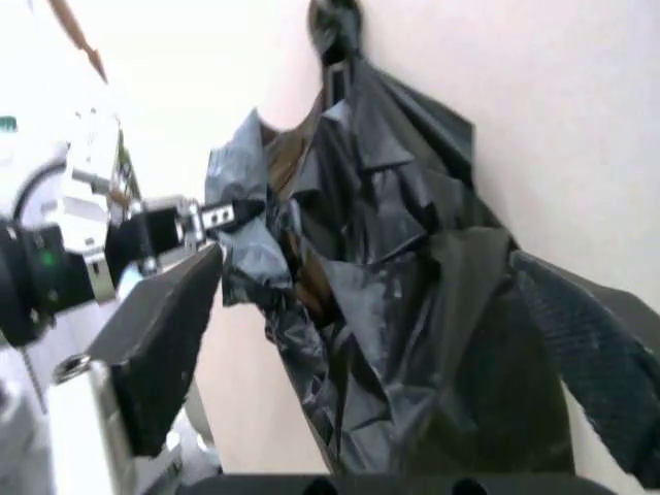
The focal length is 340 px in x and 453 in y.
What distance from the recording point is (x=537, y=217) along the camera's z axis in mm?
348

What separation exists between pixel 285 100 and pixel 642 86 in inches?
15.12

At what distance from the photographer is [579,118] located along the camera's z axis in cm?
31.1

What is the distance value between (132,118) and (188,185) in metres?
0.170

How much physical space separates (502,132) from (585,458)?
29.0cm

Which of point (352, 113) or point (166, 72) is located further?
point (166, 72)

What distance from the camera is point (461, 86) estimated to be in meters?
0.358

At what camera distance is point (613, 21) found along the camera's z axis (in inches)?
11.23

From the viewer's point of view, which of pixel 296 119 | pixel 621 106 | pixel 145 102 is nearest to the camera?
pixel 621 106

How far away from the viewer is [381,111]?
0.326m

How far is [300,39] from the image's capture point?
17.22 inches

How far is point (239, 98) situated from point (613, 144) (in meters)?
0.460

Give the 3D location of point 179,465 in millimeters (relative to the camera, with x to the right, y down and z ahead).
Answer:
(-579, 637, 1311)

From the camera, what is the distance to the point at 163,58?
1.883 feet

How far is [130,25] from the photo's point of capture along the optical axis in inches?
23.46

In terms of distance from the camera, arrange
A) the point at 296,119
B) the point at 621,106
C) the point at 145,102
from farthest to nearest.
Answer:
the point at 145,102
the point at 296,119
the point at 621,106

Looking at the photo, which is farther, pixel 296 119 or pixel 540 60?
pixel 296 119

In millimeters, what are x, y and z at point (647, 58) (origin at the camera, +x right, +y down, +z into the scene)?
(272, -122, 279)

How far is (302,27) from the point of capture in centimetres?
43.2

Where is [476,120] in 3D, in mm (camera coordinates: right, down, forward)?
(163, -106, 359)

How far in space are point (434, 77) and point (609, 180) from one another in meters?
0.185

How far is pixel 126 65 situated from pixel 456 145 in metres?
0.621

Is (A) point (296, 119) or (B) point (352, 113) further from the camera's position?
(A) point (296, 119)
